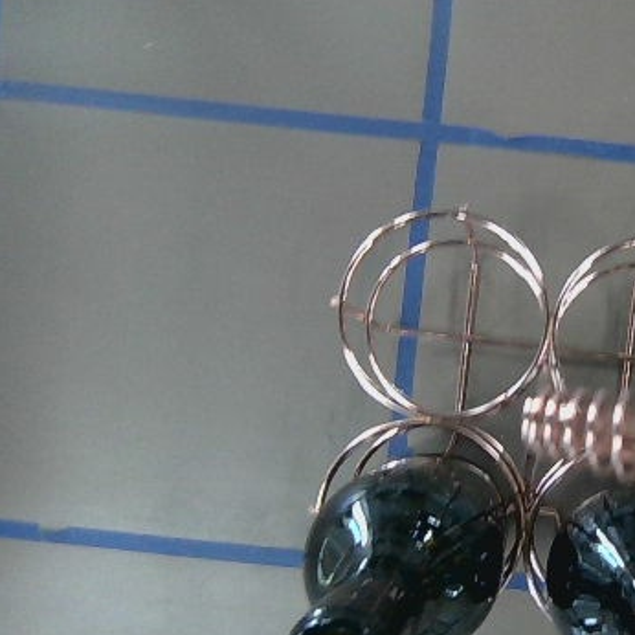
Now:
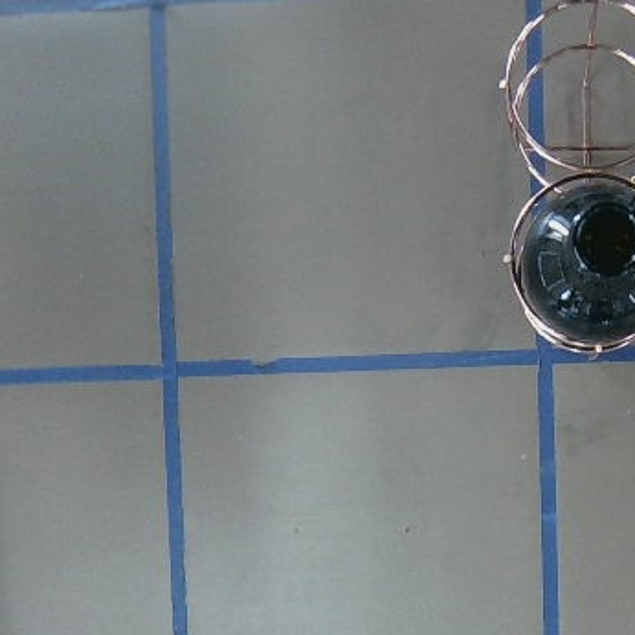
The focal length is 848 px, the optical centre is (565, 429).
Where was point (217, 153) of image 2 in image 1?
[31, 277]
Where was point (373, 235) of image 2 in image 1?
[203, 400]
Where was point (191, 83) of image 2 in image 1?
[11, 191]
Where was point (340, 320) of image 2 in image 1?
[150, 493]
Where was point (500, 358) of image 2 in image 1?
hidden
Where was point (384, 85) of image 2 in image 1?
[239, 227]
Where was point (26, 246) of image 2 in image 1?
out of view
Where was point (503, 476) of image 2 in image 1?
out of view
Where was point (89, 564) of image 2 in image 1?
out of view
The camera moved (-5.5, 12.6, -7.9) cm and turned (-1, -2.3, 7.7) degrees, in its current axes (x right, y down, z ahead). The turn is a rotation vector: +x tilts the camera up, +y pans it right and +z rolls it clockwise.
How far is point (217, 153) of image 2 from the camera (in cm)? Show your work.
Same point in image 1: (31, 277)
Lens distortion: small
With the camera's turn undone = (31, 277) rotated by (1, 2.3, -7.7) degrees = (60, 335)
Parallax in y = 335 - 153 = 182 px
Pixels from centre = 335 - 429 = -94 px
Depth = (focal length * move down - pixels from centre * move ahead) / parallax = (848 * 12.6 - (-94) * (-7.9)) / 182 = (10684.8 - 742.6) / 182 = 9942.2 / 182 = 54.6 cm
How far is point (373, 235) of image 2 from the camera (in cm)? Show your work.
Same point in image 1: (203, 400)
Lens distortion: small
With the camera's turn undone = (203, 400) rotated by (1, 2.3, -7.7) degrees = (241, 432)
Parallax in y = 432 - 235 = 197 px
Pixels from centre = 432 - 429 = 3 px
Depth = (focal length * move down - pixels from centre * move ahead) / parallax = (848 * 12.6 - 3 * (-7.9)) / 197 = (10684.8 - (-23.7)) / 197 = 10708.5 / 197 = 54.4 cm
